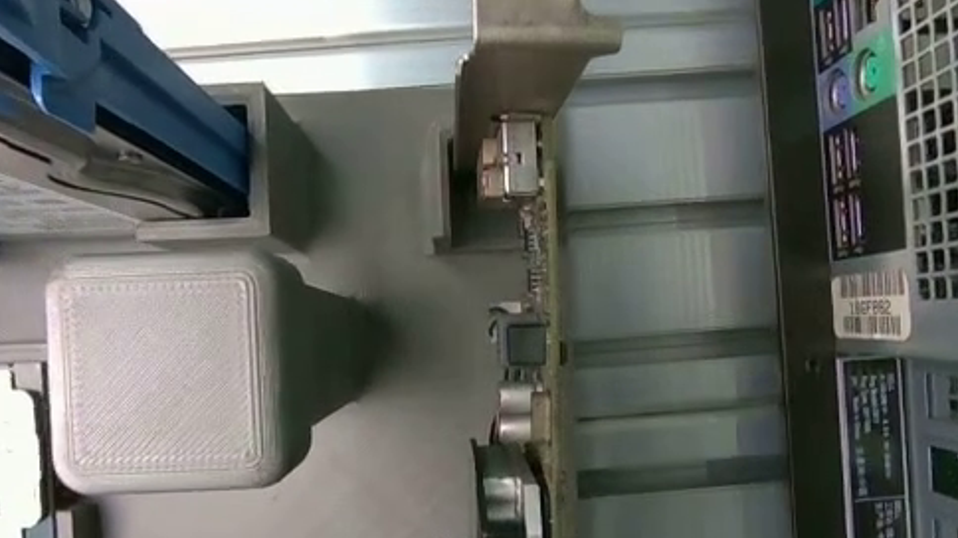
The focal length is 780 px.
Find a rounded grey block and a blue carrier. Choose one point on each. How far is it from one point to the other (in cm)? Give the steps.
Rounded grey block: at (169, 372), depth ≈ 9.0 cm
Blue carrier: at (30, 32), depth ≈ 9.2 cm
Gap in the image plane ≈ 4.4 cm
Depth gap = 9.2 - 9.0 = 0.2 cm
Straight-line distance = √(gap in the image plane² + depth gap²) = √(4.4² + 0.2²) = 4.4 cm
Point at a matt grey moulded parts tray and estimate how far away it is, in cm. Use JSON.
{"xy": [386, 449], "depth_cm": 23.4}
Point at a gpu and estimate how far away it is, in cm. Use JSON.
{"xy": [533, 351], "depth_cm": 15.3}
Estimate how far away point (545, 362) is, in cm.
15.2
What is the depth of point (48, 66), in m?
0.099
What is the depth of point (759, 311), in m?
0.238
